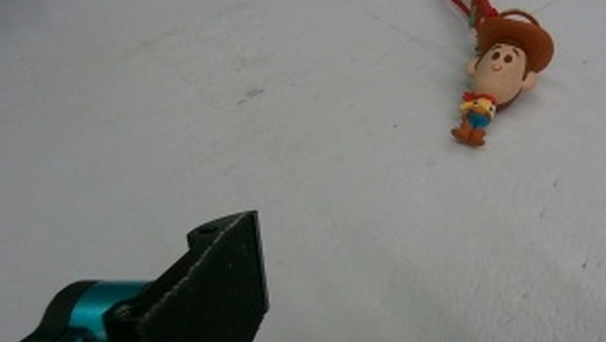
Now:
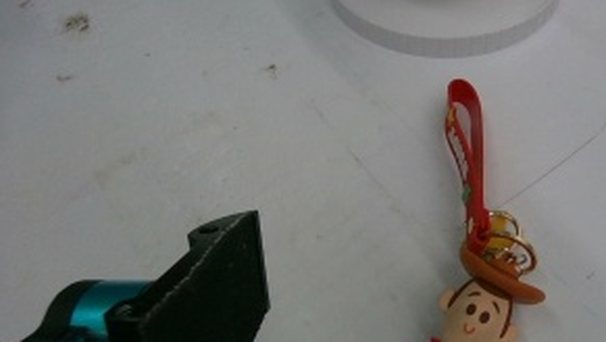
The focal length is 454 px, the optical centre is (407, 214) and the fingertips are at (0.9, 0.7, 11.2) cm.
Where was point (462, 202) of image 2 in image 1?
[471, 27]
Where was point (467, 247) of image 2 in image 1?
[483, 23]
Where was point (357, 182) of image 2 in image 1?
[377, 29]
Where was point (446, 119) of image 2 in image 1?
out of view
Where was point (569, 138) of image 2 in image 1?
out of view
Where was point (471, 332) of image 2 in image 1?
[499, 69]
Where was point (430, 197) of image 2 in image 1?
[442, 32]
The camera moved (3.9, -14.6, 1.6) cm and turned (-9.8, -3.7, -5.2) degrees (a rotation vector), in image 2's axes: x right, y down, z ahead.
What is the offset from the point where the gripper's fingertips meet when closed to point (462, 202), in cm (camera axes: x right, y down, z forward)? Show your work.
Same point in image 1: (471, 27)
Lens distortion: small
Corrected for the turn = (471, 27) rotated by (9.8, 3.7, 5.2) degrees = (531, -66)
Shift in y = -66 − 202 = -268 px
Pixels from centre = -66 − 214 = -280 px
Depth = (focal length × move down − pixels from centre × move ahead) ÷ shift = (454 × (-14.6) − (-280) × 1.6) ÷ (-268) = (-6628.4 − (-448)) ÷ (-268) = -6180.4 ÷ (-268) = 23.1 cm
Right of the camera = (x − centre x) × depth ÷ focal length = (462 − 407) × 23.1 ÷ 454 = 2.8 cm
Down from the camera = (y − centre y) × depth ÷ focal length = (202 − 214) × 23.1 ÷ 454 = -0.6 cm
Offset = (right, down, depth) − fingertips = (2.8, -0.6, 23.1) − (0.9, 0.7, 11.2) = (1.9, -1.3, 11.9) cm
Is that point where the fingertips would close? no
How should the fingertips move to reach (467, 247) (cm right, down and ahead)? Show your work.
Same point in image 1: (483, 23)
Lens distortion: small
Corrected for the turn = (483, 23) rotated by (9.8, 3.7, 5.2) degrees = (545, -70)
Shift in y = -70 − 247 = -317 px
Pixels from centre = -70 − 214 = -284 px
Depth = (focal length × move down − pixels from centre × move ahead) ÷ shift = (454 × (-14.6) − (-284) × 1.6) ÷ (-317) = (-6628.4 − (-454.4)) ÷ (-317) = -6174 ÷ (-317) = 19.5 cm
Right of the camera = (x − centre x) × depth ÷ focal length = (467 − 407) × 19.5 ÷ 454 = 2.6 cm
Down from the camera = (y − centre y) × depth ÷ focal length = (247 − 214) × 19.5 ÷ 454 = 1.4 cm
Offset = (right, down, depth) − fingertips = (2.6, 1.4, 19.5) − (0.9, 0.7, 11.2) = (1.7, 0.7, 8.3) cm
Is that point where the fingertips would close? no
